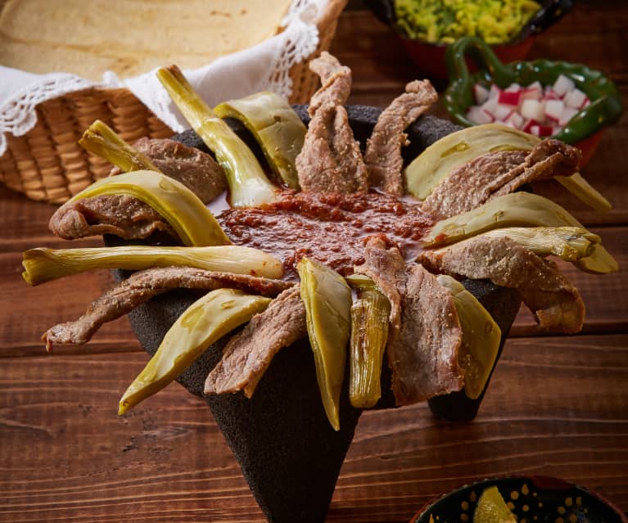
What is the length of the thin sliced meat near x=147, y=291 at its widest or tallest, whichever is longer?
around 12.8cm
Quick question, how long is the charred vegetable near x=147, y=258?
around 13.2cm
